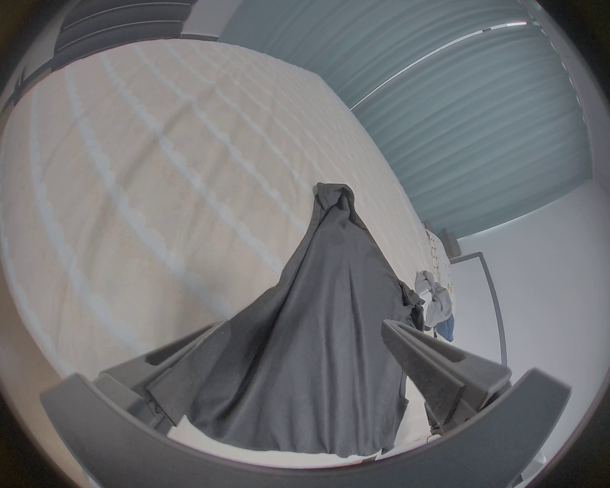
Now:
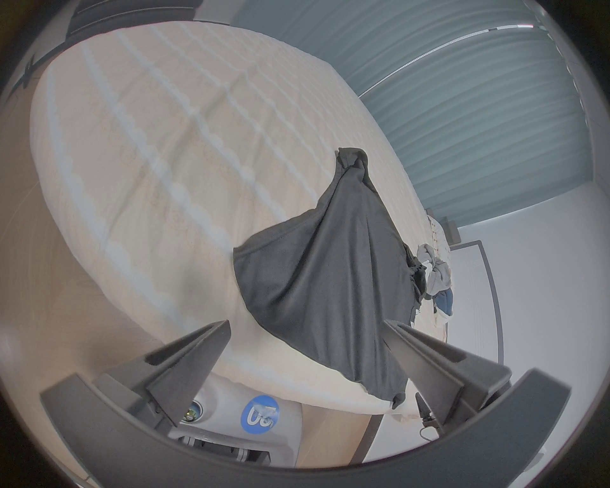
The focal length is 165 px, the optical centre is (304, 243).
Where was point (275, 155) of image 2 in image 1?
[219, 219]
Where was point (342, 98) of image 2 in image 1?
[330, 112]
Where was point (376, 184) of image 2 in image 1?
[366, 217]
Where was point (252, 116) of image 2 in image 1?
[190, 164]
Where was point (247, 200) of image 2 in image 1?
[176, 302]
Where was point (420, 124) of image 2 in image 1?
[416, 134]
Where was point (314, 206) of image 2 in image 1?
[275, 282]
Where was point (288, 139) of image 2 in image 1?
[241, 188]
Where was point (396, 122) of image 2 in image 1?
[390, 133]
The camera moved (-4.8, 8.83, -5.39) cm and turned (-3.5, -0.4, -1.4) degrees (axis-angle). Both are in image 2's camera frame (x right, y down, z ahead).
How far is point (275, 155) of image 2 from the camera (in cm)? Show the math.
Match in image 1: (219, 219)
Lens distortion: too large to triangulate
Depth by eye ~ 21.7 cm
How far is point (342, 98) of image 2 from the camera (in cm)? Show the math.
Match in image 1: (330, 112)
Lens distortion: too large to triangulate
Depth by eye ~ 56.6 cm
